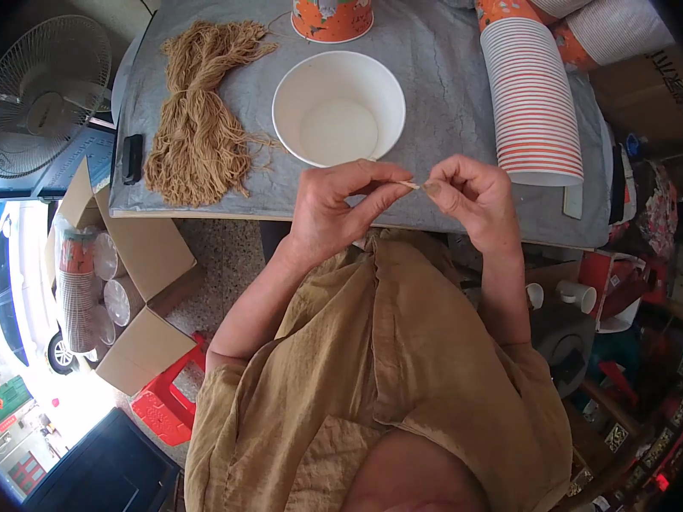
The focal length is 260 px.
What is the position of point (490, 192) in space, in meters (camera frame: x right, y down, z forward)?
(0.140, -0.059, 0.214)

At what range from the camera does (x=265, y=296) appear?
29.5 centimetres

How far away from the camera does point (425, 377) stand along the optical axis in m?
0.21

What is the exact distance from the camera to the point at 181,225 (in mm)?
1089

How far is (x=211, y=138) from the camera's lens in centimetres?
39.2

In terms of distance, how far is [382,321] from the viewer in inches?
10.46

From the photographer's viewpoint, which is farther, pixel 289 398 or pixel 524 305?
pixel 524 305

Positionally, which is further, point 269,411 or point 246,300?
point 246,300

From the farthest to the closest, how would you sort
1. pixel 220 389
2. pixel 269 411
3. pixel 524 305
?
pixel 524 305, pixel 220 389, pixel 269 411

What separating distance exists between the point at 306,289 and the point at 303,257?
0.655 feet

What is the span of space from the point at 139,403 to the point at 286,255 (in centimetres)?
115.3

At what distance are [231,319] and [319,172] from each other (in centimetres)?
21.5

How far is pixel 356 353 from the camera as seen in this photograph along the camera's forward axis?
0.795ft

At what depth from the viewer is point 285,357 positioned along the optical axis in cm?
24.6

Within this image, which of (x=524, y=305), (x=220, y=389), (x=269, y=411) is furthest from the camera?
(x=524, y=305)

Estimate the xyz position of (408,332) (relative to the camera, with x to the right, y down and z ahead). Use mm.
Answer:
(67, 77, 251)

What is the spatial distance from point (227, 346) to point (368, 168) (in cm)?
27.7

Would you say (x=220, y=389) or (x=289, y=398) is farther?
(x=220, y=389)

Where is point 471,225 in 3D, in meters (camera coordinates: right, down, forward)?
(0.122, -0.028, 0.223)

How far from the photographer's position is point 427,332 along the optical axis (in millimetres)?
250

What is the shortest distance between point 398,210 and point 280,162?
21.8 cm

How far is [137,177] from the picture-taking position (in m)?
0.42

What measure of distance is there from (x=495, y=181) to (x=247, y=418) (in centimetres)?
32.3
